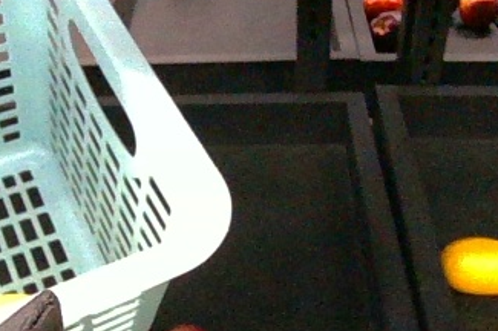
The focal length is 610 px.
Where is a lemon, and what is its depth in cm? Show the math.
Location: (481, 265)
Edges: (485, 238), (485, 294)
Size in pixels = 294 - 238 = 56 px
Actual size ≈ 5.8 cm
Depth = focal length * actual size / size in pixels = 610 * 5.8 / 56 = 63.2 cm
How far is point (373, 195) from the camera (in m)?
0.665
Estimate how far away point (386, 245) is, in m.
0.608
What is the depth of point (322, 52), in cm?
79.0
